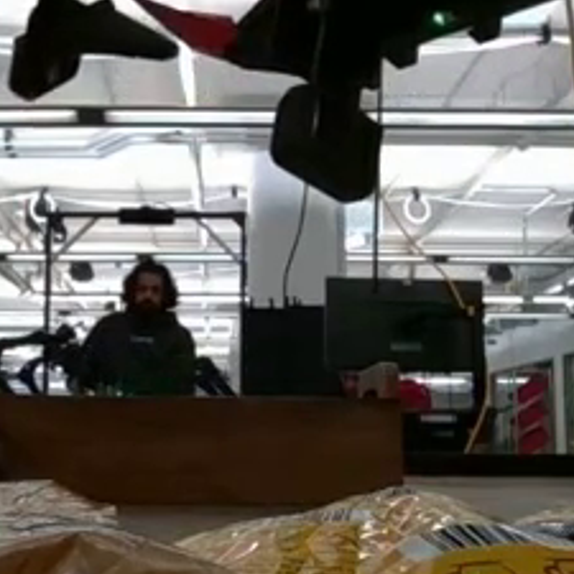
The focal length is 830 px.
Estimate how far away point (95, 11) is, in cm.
49.4
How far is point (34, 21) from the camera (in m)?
0.484
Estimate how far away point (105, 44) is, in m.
0.475
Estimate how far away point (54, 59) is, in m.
0.487
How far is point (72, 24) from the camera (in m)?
0.477
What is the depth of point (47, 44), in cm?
49.2
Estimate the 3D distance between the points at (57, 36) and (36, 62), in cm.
2.5
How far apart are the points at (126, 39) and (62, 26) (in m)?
0.037
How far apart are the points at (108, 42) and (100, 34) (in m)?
0.006
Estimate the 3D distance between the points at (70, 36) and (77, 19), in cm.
1.6
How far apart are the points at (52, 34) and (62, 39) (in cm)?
0.6
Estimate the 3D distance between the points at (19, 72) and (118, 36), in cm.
7.0
